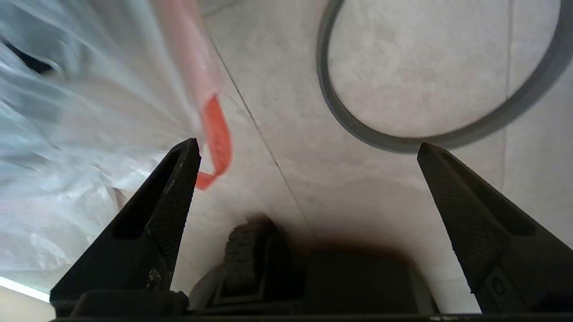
Camera distance of the point at <44, 214>? Reply in plain English. Answer: Measured from the camera, the point at <44, 214> is 47.5 centimetres away.
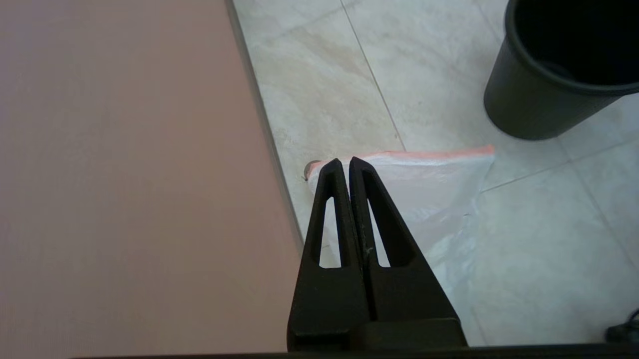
Camera distance of the point at <551, 239>? Reply in plain English. Answer: Measured from the camera, the point at <551, 239> is 65.9 centimetres away.
